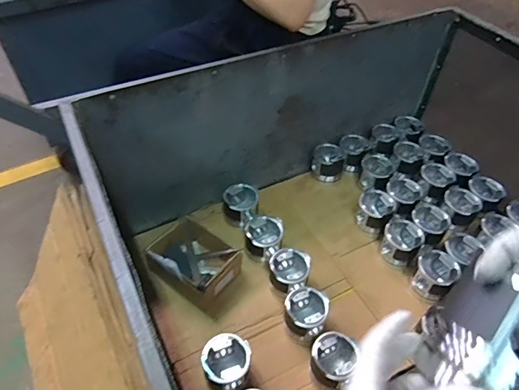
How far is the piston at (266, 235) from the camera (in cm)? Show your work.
Opposite edges: (263, 215), (263, 262)
Actual span ≈ 12.5 cm
Span in pixels = 262 − 215 = 47 px
Focal length ≈ 390 px
Distance from the camera = focal length × actual span ÷ span in pixels = 390 × 12.5 ÷ 47 = 103.7 cm
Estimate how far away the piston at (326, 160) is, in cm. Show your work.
Opposite edges: (328, 143), (328, 182)
Actual span ≈ 12.4 cm
Span in pixels = 182 − 143 = 39 px
Distance from the camera = focal length × actual span ÷ span in pixels = 390 × 12.4 ÷ 39 = 124.0 cm
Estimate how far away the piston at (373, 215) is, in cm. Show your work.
Opposite edges: (385, 192), (360, 227)
Actual span ≈ 12.4 cm
Span in pixels = √((385 − 360)² + (227 − 192)²) = 43 px
Distance from the camera = focal length × actual span ÷ span in pixels = 390 × 12.4 ÷ 43 = 112.5 cm
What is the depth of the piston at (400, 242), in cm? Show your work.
Opposite edges: (413, 222), (386, 261)
Actual span ≈ 12.6 cm
Span in pixels = √((413 − 386)² + (261 − 222)²) = 47 px
Distance from the camera = focal length × actual span ÷ span in pixels = 390 × 12.6 ÷ 47 = 104.6 cm
